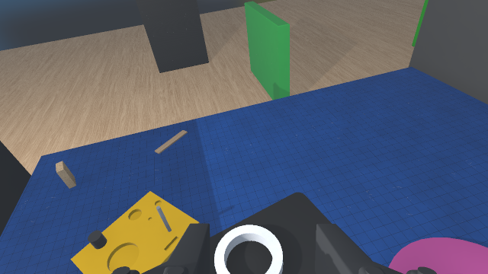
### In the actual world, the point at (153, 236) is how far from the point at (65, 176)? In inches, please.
About 11.1 inches

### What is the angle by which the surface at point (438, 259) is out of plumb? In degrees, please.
About 73 deg

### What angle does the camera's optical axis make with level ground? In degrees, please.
About 39 deg

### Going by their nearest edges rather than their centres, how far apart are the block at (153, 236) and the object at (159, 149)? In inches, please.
About 5.5 inches

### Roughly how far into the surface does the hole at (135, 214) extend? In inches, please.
About 0.3 inches

